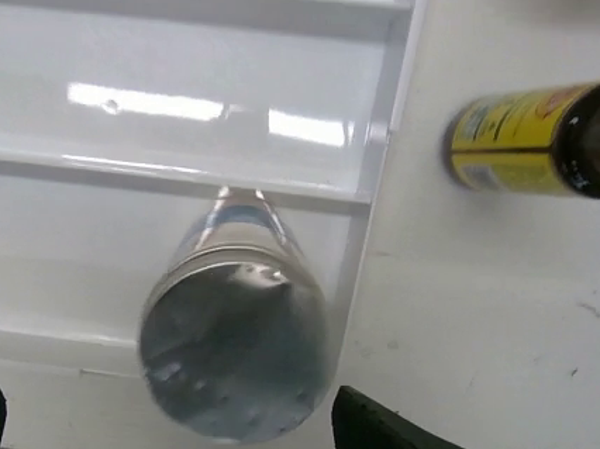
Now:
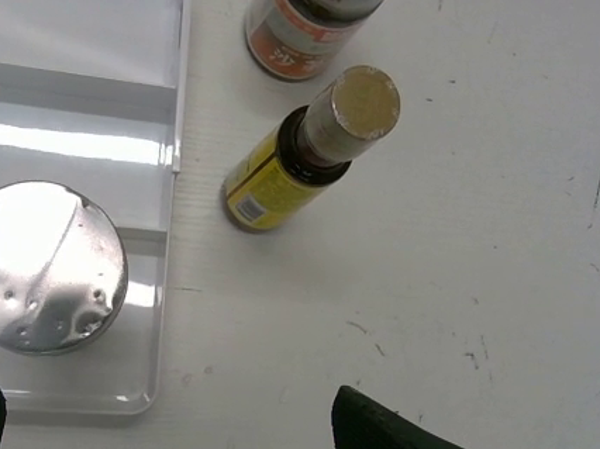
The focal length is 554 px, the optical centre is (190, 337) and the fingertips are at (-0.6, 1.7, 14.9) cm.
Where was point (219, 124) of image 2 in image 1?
[455, 39]
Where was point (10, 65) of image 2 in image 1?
out of view
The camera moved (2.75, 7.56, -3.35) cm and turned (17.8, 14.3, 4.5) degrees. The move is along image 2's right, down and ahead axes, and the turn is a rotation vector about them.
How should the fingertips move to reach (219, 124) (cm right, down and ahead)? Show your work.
Match in image 1: (455, 39)
Lens distortion: small
Corrected for the turn = (455, 39) rotated by (-17.8, -14.3, -4.5) degrees = (268, 237)
Disparity in y = 237 - 124 = 113 px
Pixels from centre = 237 - 337 = -100 px
Depth = (focal length × move down - pixels from centre × move ahead) / disparity = (554 × 7.56 - (-100) × (-3.35)) / 113 = (4188.24 - 335) / 113 = 3853.24 / 113 = 34.1 cm
Right of the camera ≈ 1.8 cm
Down from the camera ≈ -13.3 cm
Offset = (right, down, depth) - fingertips = (1.8, -13.3, 34.1) - (-0.6, 1.7, 14.9) = (2.4, -15.0, 19.2) cm
Is that point where the fingertips would close? no
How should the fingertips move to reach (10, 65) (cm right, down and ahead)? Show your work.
Match in image 1: out of view, so can't triangulate
Estimated depth ≈ 31.8 cm
Right of the camera ≈ -10.5 cm
Down from the camera ≈ -15.8 cm
Offset = (right, down, depth) - fingertips = (-10.5, -15.8, 31.8) - (-0.6, 1.7, 14.9) = (-9.9, -17.5, 16.9) cm
Is that point where the fingertips would close? no
